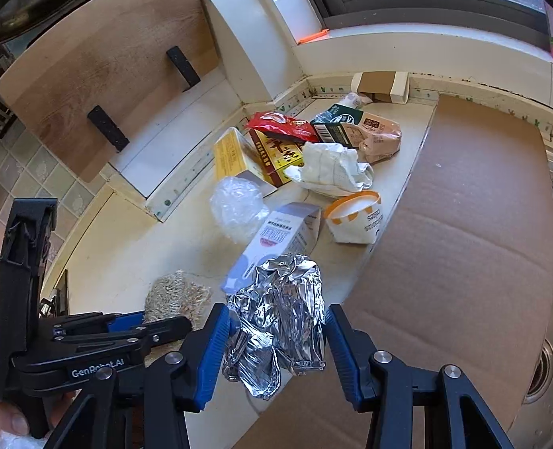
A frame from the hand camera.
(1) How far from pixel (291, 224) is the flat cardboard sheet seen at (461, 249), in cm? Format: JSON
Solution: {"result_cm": 15.7}
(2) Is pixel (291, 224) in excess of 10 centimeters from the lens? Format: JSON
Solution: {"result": true}
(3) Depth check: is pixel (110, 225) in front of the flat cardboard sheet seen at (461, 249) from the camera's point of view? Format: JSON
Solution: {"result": false}
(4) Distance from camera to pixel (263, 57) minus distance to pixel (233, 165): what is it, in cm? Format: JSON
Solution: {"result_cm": 6.8}
